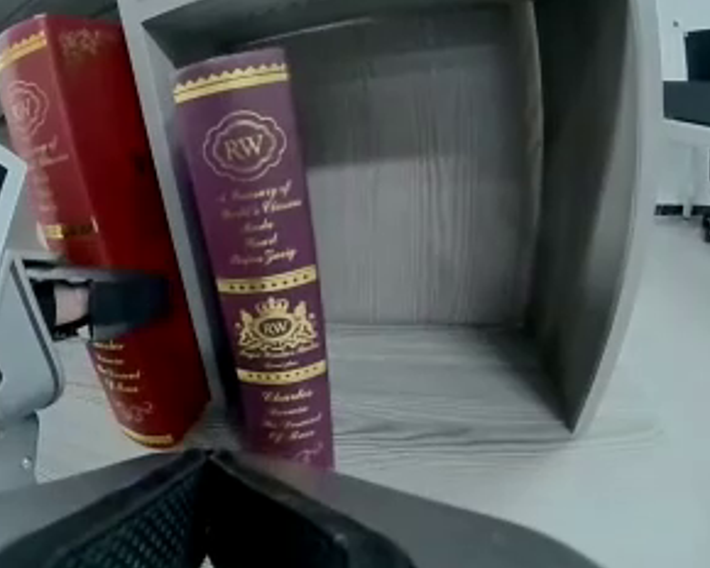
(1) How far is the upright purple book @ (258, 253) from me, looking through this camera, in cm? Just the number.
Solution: 14
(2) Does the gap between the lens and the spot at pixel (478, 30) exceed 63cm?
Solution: No
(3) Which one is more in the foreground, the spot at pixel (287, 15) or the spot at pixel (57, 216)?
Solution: spot at pixel (57, 216)
